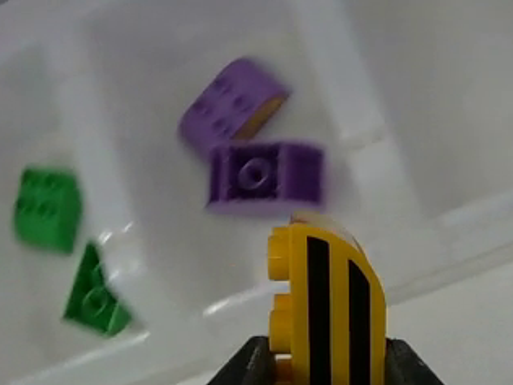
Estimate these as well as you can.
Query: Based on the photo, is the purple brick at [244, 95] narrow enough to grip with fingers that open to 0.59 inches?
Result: no
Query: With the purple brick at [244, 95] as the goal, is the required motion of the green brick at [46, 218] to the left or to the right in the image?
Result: right
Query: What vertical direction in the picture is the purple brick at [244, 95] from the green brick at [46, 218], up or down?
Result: up
